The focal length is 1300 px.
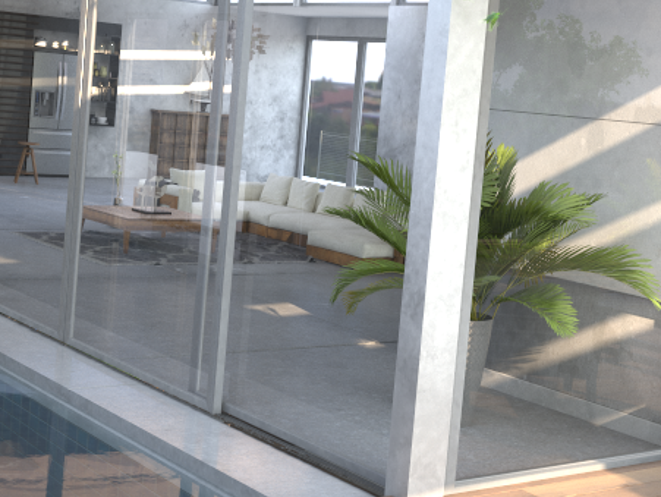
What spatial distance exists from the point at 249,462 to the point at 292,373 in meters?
0.55

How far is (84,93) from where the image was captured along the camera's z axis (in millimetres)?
8096

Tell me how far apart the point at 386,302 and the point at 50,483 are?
1662 millimetres

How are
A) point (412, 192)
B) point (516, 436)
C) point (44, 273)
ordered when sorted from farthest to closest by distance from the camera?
point (44, 273), point (516, 436), point (412, 192)

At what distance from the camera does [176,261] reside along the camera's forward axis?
7.18 meters

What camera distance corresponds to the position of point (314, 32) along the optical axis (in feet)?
20.6

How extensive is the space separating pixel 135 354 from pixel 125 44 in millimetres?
1818

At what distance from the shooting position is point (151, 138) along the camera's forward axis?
7416 mm

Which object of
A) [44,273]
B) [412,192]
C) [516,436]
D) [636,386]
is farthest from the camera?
[44,273]

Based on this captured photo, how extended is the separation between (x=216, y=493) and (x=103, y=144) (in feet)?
9.33

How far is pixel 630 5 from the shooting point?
6062mm

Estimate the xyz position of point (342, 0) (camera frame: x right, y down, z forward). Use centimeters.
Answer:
(6, -117, 610)

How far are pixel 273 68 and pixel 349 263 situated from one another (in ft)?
3.83

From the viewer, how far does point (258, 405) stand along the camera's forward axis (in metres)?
6.68

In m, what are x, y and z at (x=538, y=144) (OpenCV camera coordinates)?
(0.94, -0.47, 5.83)

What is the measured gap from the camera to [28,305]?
877 centimetres

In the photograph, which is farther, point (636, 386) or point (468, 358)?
point (636, 386)

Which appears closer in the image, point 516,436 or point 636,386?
point 516,436

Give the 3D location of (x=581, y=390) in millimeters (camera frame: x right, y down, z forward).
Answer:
(1199, 678, 6237)

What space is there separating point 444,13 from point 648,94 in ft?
4.53

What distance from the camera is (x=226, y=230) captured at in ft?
22.2

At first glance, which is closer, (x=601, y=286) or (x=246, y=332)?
(x=601, y=286)

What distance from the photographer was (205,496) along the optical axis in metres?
5.75
